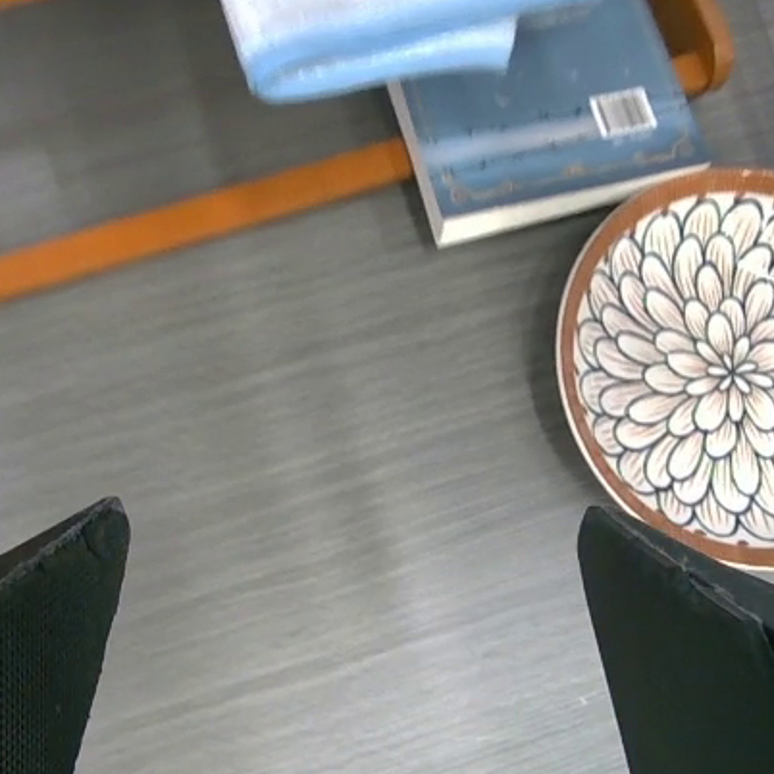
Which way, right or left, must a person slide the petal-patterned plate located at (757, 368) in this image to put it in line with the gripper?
left
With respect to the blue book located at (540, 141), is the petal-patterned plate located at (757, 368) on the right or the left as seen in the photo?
right
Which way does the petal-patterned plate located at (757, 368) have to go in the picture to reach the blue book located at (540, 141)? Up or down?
up
